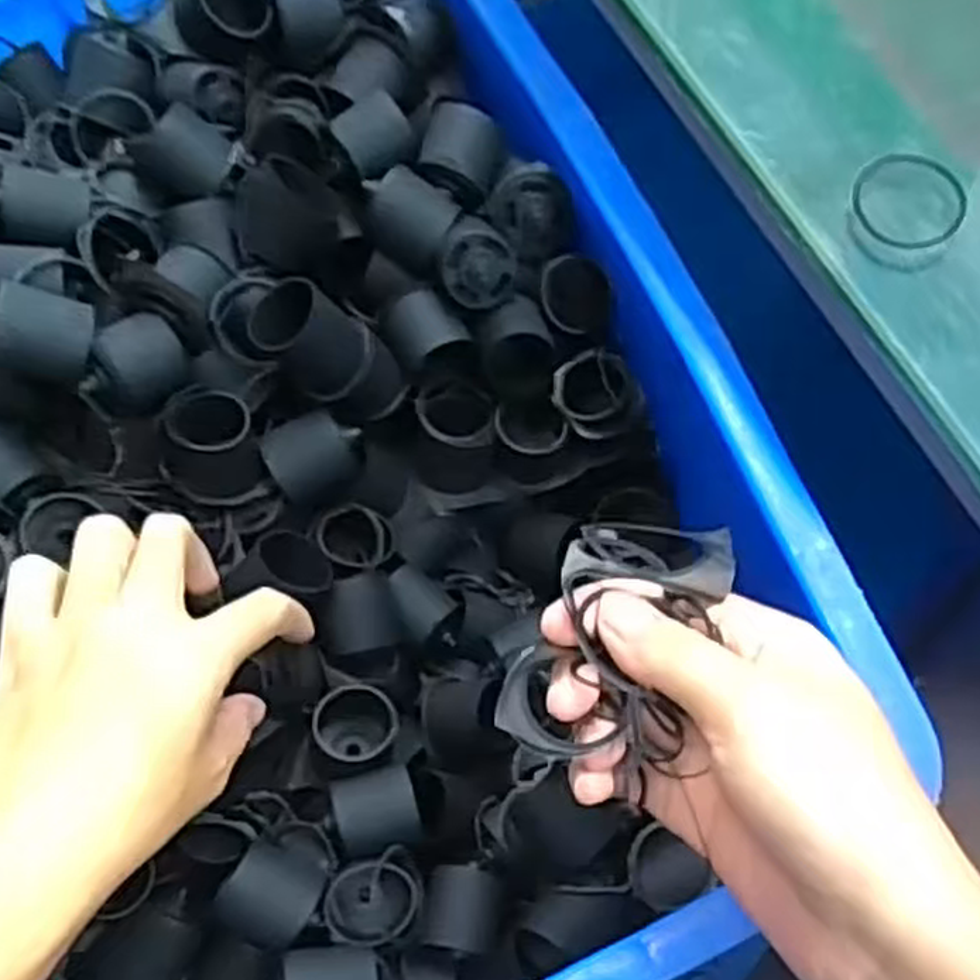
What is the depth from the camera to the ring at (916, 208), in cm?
31.0
